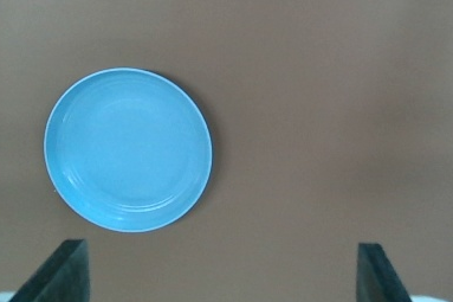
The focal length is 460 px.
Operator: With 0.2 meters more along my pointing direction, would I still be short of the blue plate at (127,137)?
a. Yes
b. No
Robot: a. Yes
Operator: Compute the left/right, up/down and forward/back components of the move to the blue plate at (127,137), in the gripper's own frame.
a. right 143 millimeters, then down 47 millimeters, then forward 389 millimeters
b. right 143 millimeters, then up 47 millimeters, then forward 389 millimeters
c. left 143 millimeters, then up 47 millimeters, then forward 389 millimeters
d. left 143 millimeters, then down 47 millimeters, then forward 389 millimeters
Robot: d. left 143 millimeters, then down 47 millimeters, then forward 389 millimeters
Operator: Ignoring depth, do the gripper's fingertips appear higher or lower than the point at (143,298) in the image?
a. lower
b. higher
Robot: b. higher
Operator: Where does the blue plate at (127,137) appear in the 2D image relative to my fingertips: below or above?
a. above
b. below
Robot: a. above
